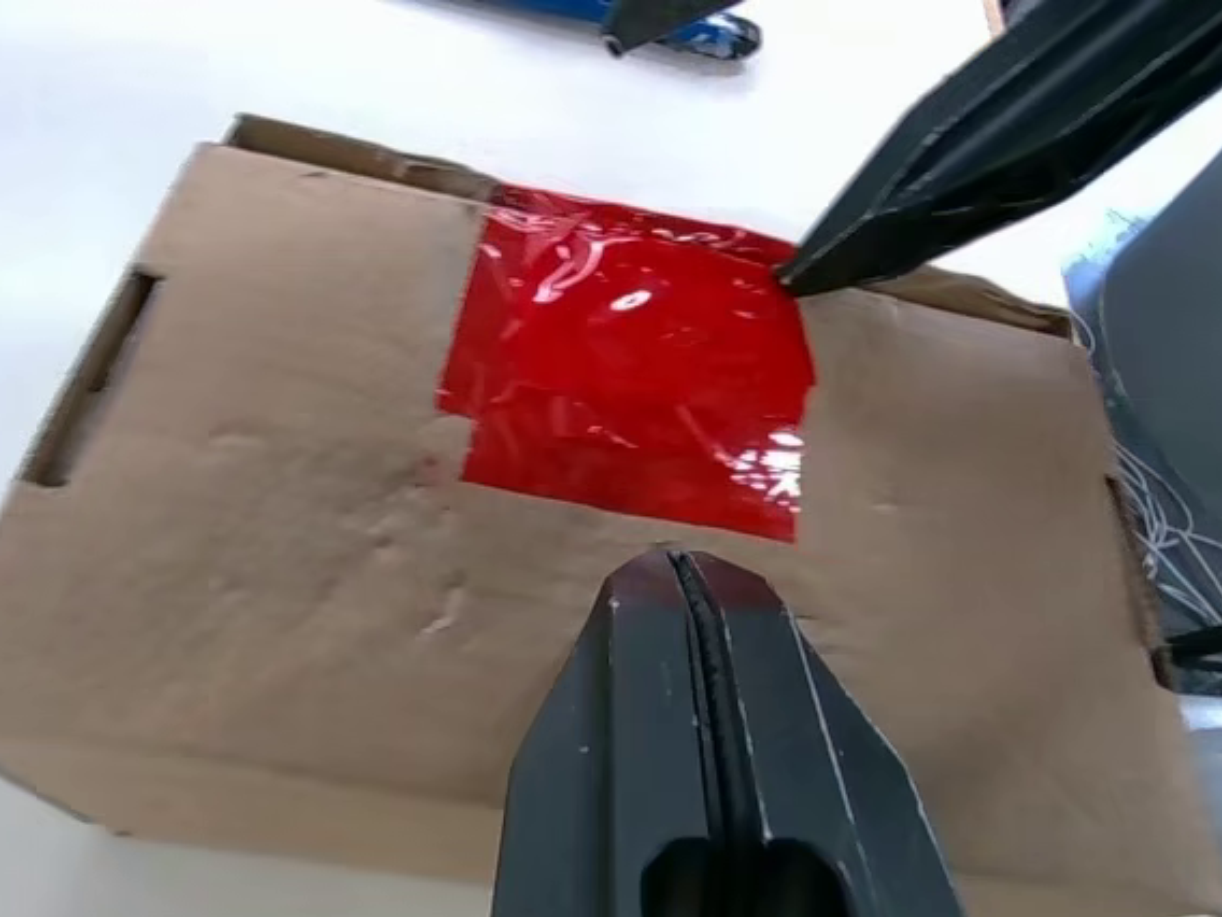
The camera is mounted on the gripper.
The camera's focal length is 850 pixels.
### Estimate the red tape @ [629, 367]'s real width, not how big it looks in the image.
4.9 centimeters

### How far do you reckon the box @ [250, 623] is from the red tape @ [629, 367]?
5.8 centimeters

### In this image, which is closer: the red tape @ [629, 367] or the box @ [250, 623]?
the box

